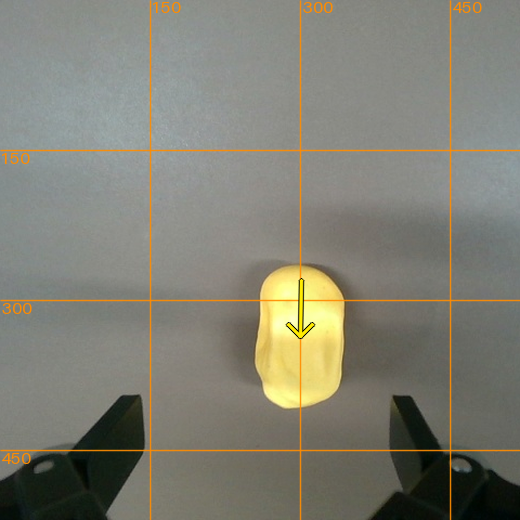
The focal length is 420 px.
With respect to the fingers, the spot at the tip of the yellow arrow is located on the right.
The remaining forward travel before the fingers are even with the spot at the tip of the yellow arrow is 0.074 meters.
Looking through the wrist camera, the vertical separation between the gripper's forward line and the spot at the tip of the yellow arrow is 0.016 meters up.
